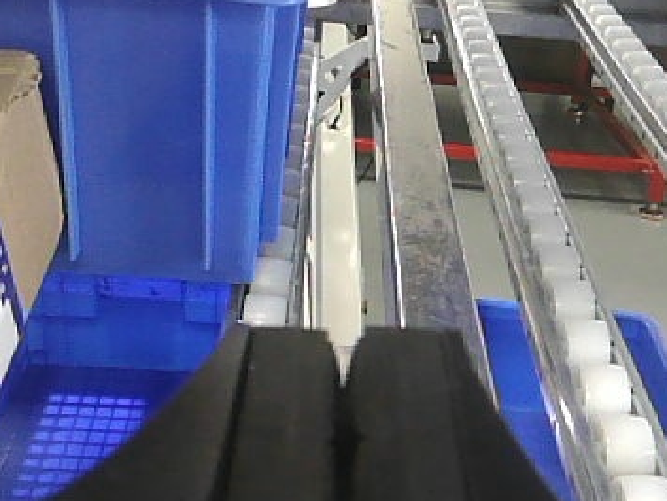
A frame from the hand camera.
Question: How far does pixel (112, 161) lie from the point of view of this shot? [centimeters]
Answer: 43.3cm

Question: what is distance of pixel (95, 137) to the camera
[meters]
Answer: 0.421m

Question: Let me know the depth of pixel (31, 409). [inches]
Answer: 38.8in

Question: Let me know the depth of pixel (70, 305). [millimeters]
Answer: 967mm

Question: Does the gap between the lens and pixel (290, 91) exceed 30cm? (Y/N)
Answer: Y

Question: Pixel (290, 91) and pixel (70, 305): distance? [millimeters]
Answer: 565mm

